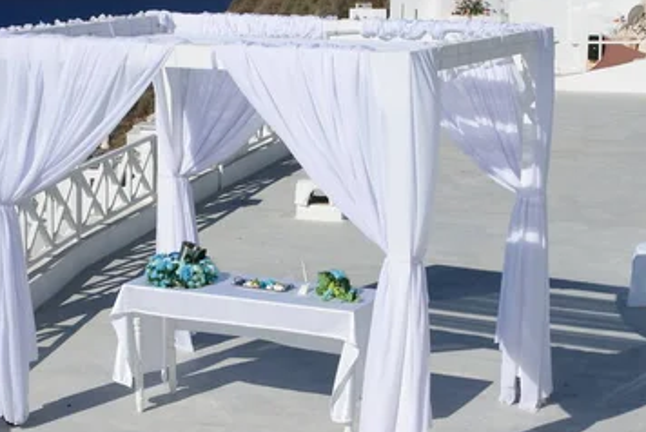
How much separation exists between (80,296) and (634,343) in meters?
3.95

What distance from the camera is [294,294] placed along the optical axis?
8.17 metres

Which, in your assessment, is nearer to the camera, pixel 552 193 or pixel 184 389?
pixel 184 389

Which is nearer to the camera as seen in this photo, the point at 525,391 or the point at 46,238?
the point at 525,391

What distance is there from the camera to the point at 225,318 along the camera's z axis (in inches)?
322

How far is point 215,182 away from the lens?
47.3 ft

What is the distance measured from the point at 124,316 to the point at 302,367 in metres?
1.41

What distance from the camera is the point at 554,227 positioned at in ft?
42.8

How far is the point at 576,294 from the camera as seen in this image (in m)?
10.9

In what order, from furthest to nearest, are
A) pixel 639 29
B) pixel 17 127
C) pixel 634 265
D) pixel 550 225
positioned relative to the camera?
1. pixel 639 29
2. pixel 550 225
3. pixel 634 265
4. pixel 17 127

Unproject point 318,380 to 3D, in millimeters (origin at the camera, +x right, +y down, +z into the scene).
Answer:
(-28, 999, 9036)

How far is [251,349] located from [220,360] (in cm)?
29

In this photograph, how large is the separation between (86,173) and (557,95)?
35.9ft

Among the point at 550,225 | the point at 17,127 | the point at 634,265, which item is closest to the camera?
the point at 17,127

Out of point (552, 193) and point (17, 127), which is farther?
point (552, 193)

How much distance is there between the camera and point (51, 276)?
10.8 m

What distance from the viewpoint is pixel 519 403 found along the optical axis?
858 cm

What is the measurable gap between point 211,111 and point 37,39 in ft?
5.80

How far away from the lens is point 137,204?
13.0 meters

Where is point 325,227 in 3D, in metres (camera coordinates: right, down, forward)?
(0.02, 0.10, 12.95)

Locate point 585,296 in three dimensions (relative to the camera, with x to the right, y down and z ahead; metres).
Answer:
(1.91, 0.59, 10.93)

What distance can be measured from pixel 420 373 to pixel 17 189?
2566mm

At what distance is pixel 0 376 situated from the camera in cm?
820
